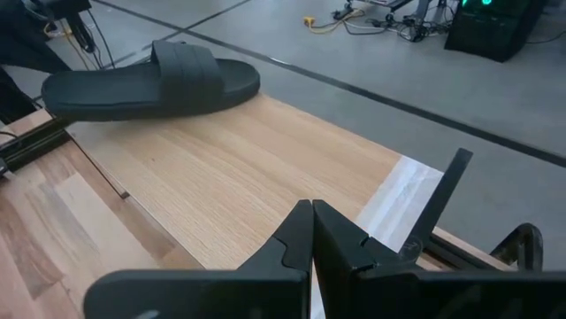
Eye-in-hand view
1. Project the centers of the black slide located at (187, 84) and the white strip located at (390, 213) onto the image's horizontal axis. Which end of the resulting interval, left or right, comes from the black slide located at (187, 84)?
left
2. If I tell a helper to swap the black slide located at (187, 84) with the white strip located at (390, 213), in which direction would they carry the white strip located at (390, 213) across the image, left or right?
left
